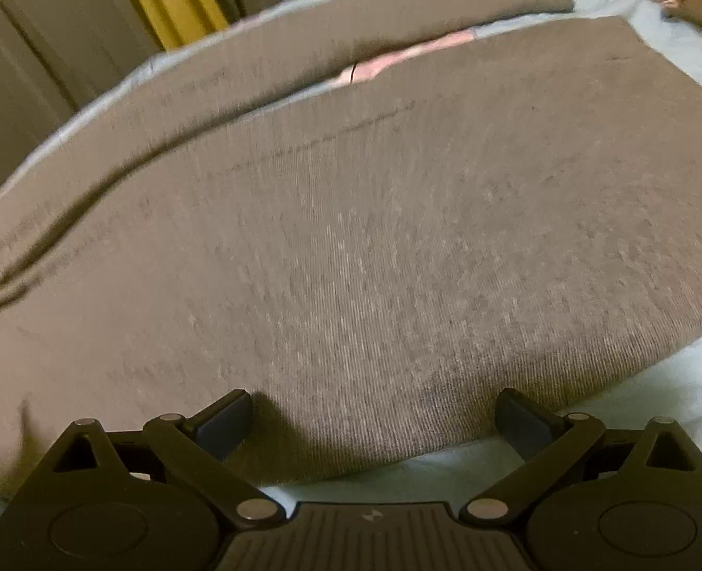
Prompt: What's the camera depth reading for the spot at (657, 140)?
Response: 0.157 meters

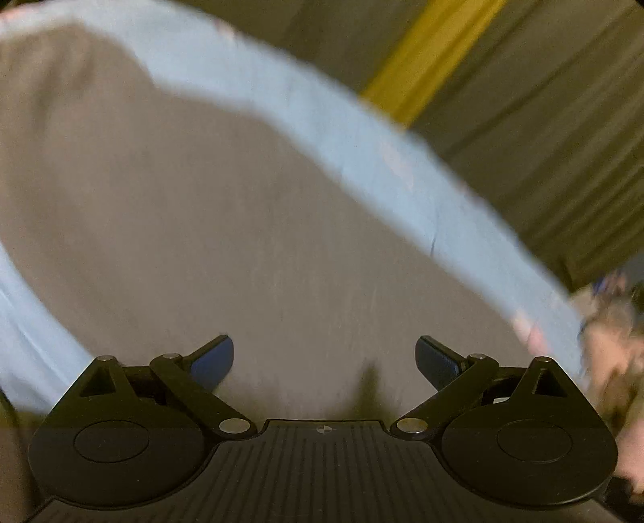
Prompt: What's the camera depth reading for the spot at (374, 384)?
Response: 0.204 meters

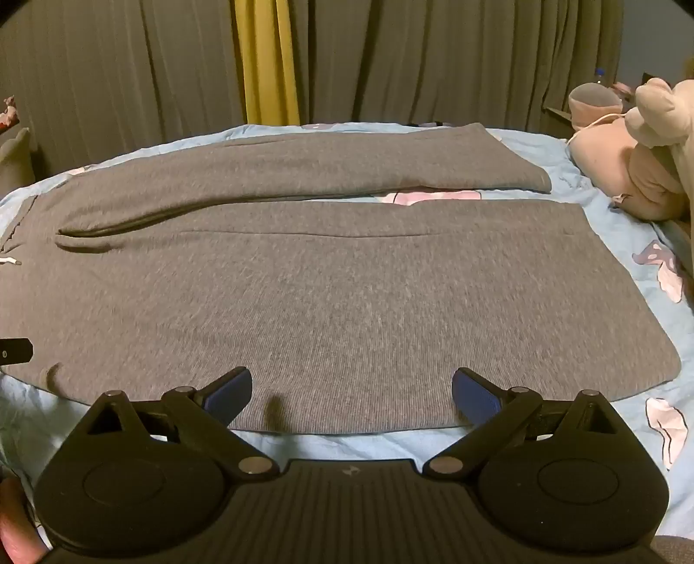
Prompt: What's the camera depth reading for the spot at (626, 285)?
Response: 0.236 meters

